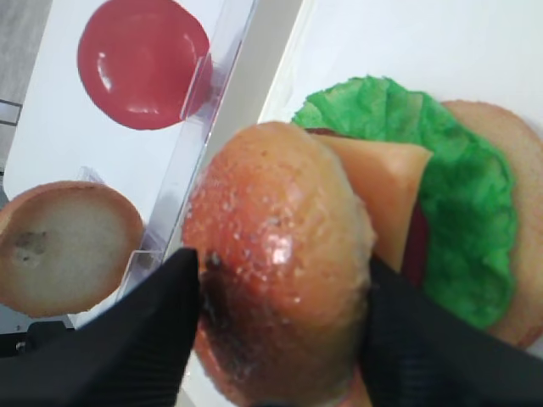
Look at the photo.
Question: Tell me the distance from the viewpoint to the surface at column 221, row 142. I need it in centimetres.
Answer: Approximately 24.0 cm.

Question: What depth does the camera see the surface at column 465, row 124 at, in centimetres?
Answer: The depth is 14.4 cm.

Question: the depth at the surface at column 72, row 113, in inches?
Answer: 17.5 in.

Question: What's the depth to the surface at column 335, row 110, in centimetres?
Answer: It's about 17.7 cm away.

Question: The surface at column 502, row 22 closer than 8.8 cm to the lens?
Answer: No.

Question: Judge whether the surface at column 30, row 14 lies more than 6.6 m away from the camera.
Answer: No.

